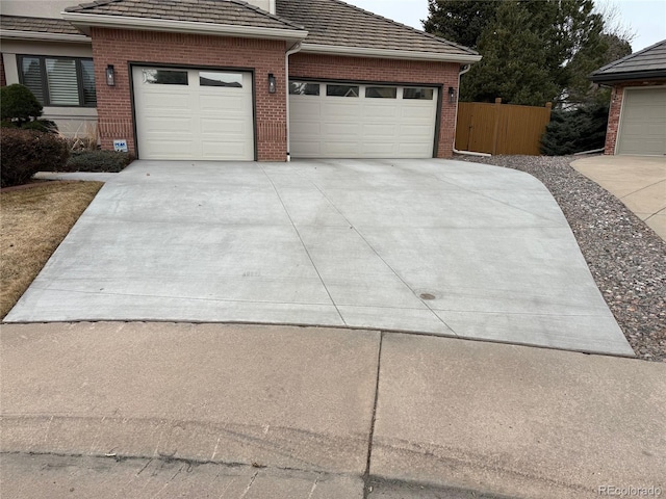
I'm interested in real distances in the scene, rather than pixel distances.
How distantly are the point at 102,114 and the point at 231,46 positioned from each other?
358cm

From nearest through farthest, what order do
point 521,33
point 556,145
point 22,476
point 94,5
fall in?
point 22,476 → point 94,5 → point 556,145 → point 521,33

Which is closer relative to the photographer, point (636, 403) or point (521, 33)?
point (636, 403)

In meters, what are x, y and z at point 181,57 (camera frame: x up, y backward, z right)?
(4.73, -12.20, -3.73)

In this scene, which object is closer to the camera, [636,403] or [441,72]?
[636,403]

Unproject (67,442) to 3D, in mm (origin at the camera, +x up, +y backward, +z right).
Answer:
(-1265, -3248, -1742)

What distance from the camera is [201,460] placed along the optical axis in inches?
122

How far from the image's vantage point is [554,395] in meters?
3.84

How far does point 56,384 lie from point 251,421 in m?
1.62

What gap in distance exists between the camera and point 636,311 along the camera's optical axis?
5469 millimetres

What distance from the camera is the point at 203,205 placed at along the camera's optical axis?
832 centimetres

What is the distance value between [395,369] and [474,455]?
108 centimetres

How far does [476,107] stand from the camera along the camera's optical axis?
61.9ft

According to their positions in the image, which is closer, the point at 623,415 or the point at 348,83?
the point at 623,415

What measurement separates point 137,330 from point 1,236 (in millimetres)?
3216

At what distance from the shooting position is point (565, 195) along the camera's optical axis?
31.9 feet

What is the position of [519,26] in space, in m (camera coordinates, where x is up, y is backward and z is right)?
(10.33, -22.94, 8.64)

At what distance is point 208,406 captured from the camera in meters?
3.60

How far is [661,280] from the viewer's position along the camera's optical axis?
6156 mm

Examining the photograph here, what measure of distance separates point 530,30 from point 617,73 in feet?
27.9

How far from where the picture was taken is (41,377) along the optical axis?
3906 mm

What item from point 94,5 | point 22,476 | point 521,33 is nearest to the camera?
point 22,476

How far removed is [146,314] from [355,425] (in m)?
2.65
